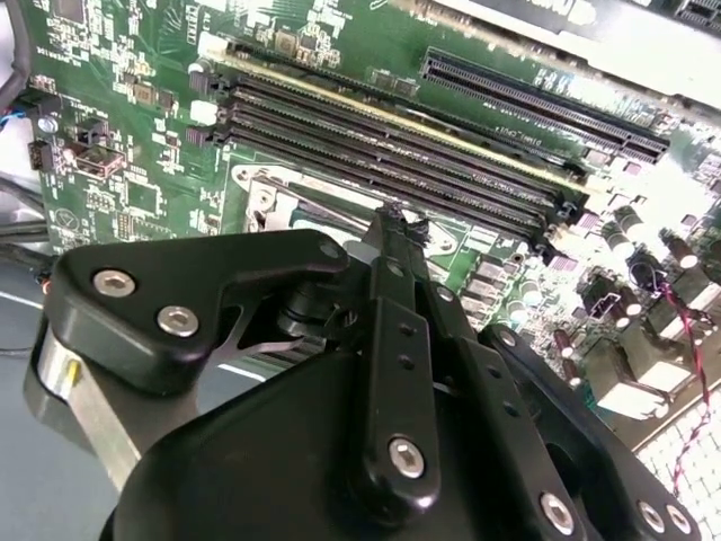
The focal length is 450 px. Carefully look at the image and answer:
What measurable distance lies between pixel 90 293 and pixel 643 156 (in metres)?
0.17

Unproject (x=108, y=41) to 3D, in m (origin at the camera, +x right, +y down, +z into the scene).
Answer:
(-0.096, -0.087, 0.169)

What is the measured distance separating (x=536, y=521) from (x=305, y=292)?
6.5 cm

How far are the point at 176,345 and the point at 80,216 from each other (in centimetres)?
19.3

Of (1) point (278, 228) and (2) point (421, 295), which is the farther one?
(1) point (278, 228)

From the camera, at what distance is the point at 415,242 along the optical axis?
0.497ft

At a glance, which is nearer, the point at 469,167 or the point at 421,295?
the point at 421,295

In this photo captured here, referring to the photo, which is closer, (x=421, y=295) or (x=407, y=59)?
(x=421, y=295)

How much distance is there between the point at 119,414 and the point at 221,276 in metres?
0.03

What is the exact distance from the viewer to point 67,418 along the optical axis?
0.259 ft

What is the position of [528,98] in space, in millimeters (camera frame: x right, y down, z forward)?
(57, -57, 150)

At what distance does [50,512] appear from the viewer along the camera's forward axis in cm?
18.2

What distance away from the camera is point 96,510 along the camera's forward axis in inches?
7.35

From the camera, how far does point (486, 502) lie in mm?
70

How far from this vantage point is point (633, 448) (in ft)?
0.68

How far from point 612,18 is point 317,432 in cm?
9.3

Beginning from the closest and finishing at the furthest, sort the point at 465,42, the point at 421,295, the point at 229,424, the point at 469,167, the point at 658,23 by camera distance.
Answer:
the point at 229,424, the point at 658,23, the point at 421,295, the point at 465,42, the point at 469,167

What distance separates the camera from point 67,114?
0.19 m

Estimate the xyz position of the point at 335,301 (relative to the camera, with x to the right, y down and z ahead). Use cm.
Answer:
(-0.6, 0.8, 10.9)

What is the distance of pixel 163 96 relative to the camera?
0.583 feet

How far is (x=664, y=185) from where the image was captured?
6.69 inches

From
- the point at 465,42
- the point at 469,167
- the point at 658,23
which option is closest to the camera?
the point at 658,23
